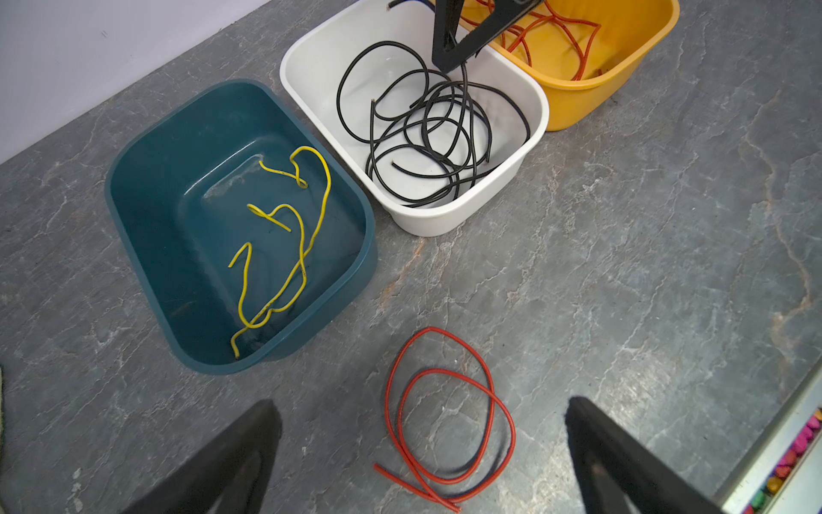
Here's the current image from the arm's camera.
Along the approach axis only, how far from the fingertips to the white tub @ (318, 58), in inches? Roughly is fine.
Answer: approx. 12in
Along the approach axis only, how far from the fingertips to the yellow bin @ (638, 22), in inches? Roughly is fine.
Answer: approx. 12in
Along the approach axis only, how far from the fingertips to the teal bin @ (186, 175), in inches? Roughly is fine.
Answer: approx. 10in
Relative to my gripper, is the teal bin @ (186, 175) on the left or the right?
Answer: left
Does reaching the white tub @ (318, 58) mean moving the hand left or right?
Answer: left
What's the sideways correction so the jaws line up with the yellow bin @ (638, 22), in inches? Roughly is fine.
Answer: right 9in
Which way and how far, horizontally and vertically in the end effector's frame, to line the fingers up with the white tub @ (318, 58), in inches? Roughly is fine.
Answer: left 4in; up 5in
